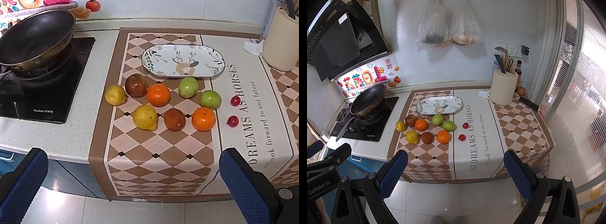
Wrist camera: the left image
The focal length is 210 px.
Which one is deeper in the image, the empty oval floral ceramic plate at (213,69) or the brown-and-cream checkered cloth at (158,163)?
empty oval floral ceramic plate
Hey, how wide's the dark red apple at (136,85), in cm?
6.4
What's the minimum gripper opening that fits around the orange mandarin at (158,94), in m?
0.067
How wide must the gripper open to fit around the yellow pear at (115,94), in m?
0.059
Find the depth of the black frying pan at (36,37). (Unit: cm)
72.4
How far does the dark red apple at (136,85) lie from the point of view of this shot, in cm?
57.3
